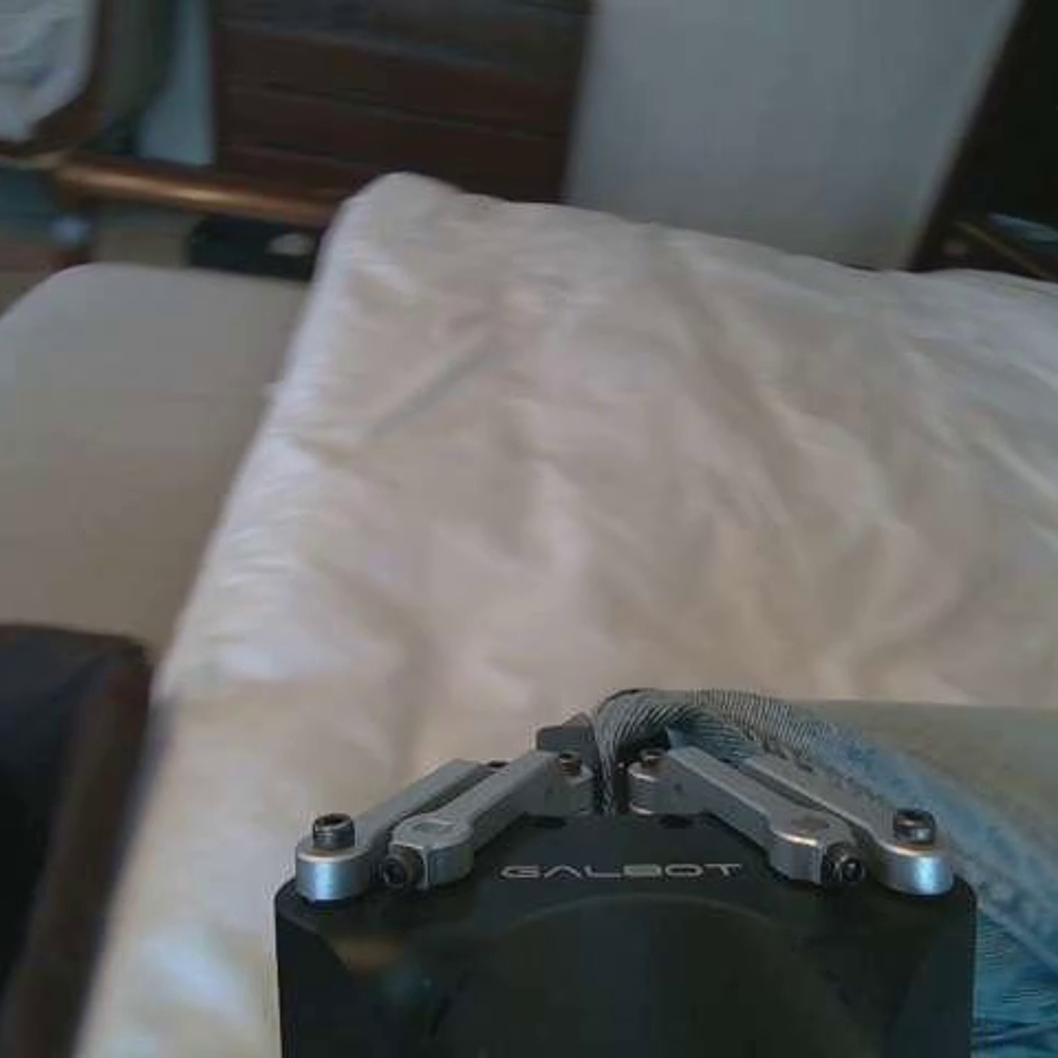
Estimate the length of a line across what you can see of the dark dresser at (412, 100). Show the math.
Physical span: about 111.4 cm
Edges: (214, 100), (574, 100)
Apparent span = 574 - 214 = 360 px
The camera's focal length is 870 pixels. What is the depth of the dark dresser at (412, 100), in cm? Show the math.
Distance = focal length * physical span / apparent span = 870 * 111.4 / 360 = 269.2 cm
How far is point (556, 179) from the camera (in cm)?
288.7
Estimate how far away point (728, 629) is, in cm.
66.3
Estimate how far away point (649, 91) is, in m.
3.223
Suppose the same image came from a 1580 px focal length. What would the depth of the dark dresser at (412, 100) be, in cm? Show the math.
Distance = focal length * physical span / apparent span = 1580 * 111.4 / 360 = 488.9 cm
